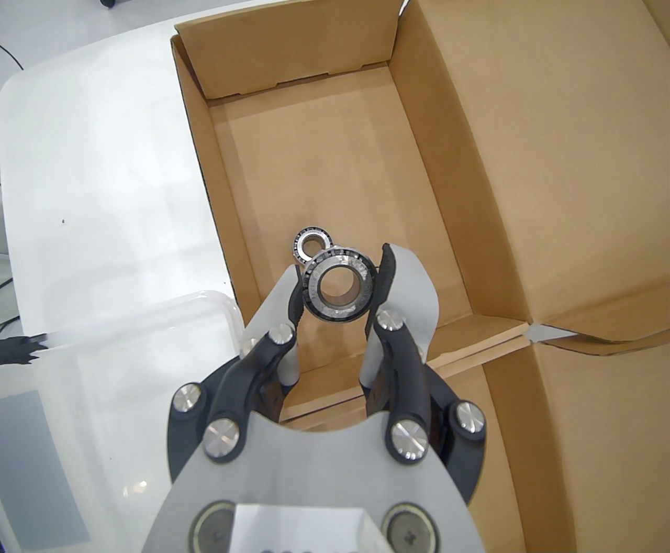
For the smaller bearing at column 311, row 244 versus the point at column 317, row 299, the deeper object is the smaller bearing at column 311, row 244.
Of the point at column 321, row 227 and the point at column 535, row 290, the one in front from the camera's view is the point at column 535, row 290.
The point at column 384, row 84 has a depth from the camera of 10 inches.
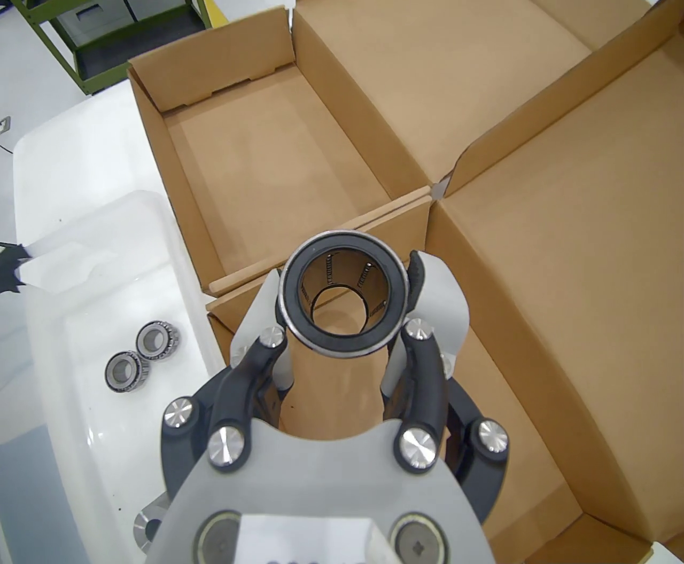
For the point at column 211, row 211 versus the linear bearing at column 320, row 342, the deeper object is the point at column 211, row 211.
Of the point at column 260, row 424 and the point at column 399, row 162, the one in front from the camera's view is the point at column 260, row 424.
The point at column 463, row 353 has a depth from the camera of 9 inches.
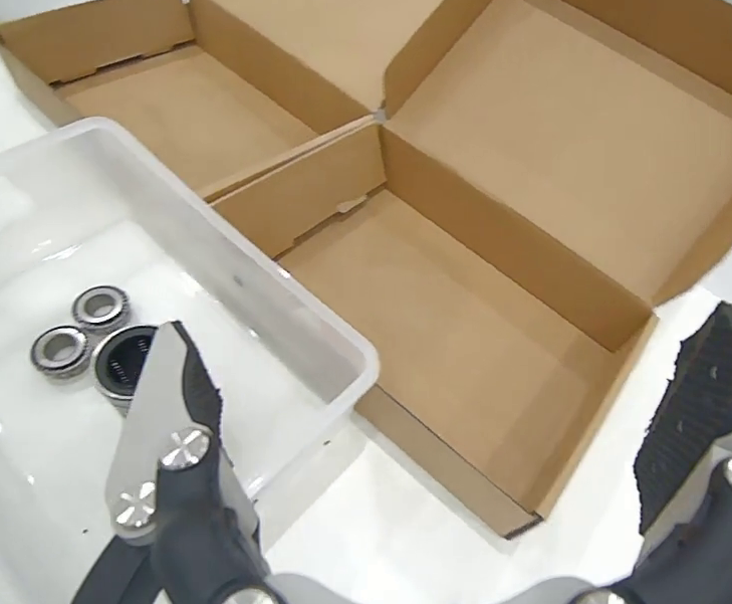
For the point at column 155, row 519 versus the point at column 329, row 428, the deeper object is the point at column 329, row 428.
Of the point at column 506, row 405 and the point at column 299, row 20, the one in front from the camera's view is the point at column 506, row 405.
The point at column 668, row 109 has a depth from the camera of 15 inches.
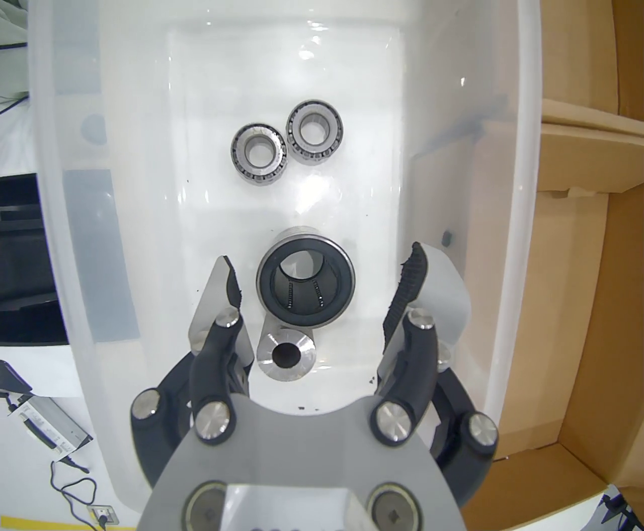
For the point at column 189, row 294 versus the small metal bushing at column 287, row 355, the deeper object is the point at column 189, row 294.
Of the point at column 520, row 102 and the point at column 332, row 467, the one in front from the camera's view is the point at column 332, row 467.
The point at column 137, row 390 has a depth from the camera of 8 inches.
